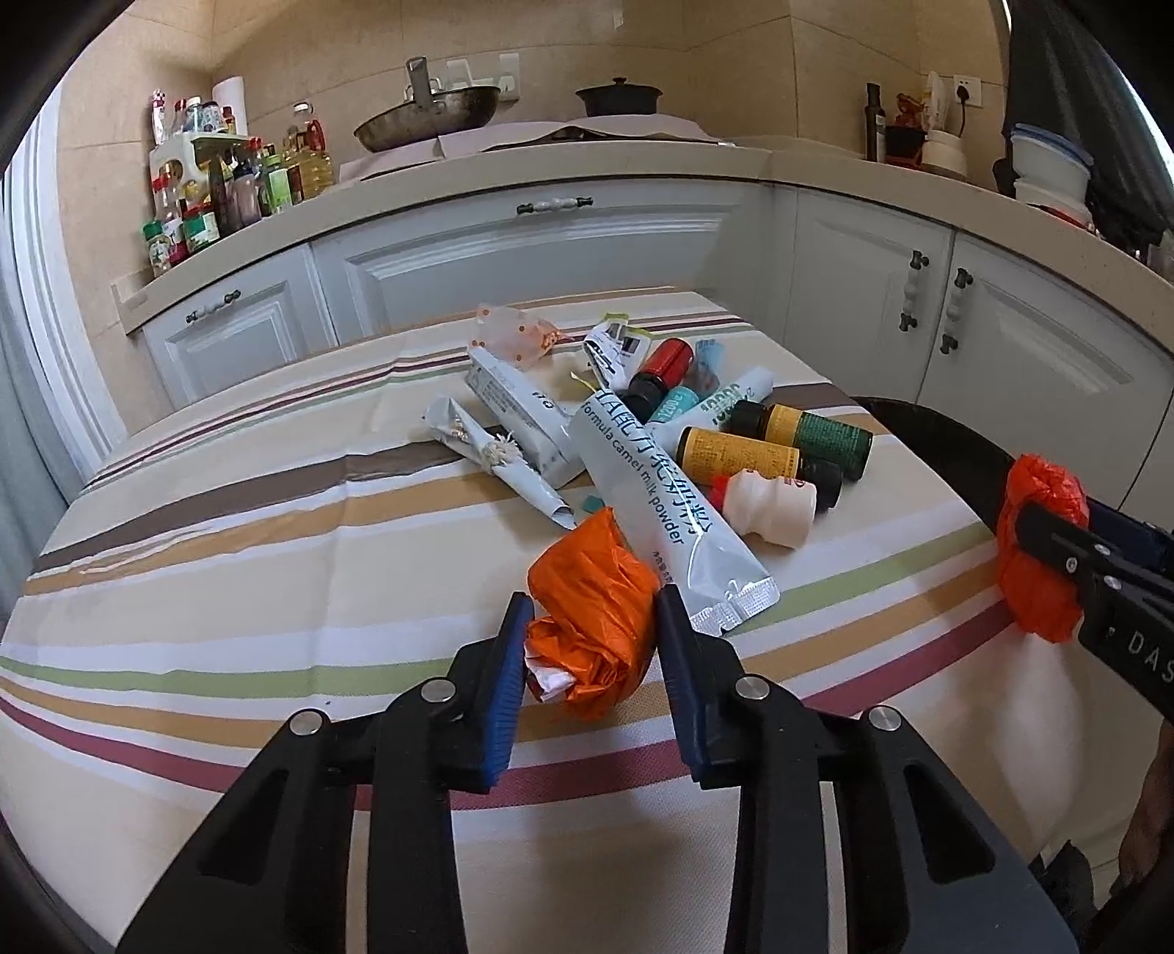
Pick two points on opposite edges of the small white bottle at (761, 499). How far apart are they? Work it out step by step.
True size ~ 2.1 cm
Edges: (755, 534), (766, 478)
Size in pixels = sqrt((766 - 755)**2 + (534 - 478)**2) = 57 px
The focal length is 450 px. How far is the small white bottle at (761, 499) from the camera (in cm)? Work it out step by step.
Depth = focal length * true size / size in pixels = 450 * 2.1 / 57 = 16.6 cm
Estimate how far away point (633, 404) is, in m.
0.225
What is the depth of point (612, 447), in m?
0.170
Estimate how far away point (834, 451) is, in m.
0.180
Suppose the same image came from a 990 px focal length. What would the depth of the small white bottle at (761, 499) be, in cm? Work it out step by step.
Depth = focal length * true size / size in pixels = 990 * 2.1 / 57 = 36.5 cm
